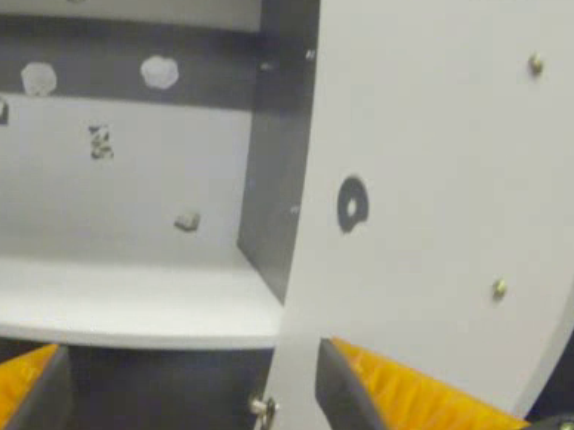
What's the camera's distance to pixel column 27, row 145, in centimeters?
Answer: 53.7
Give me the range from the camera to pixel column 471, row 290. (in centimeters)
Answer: 19.6
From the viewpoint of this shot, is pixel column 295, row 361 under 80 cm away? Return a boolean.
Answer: True
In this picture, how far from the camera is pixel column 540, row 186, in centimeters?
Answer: 16.0
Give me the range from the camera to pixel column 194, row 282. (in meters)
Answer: 0.499
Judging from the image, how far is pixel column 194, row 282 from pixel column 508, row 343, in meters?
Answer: 0.378
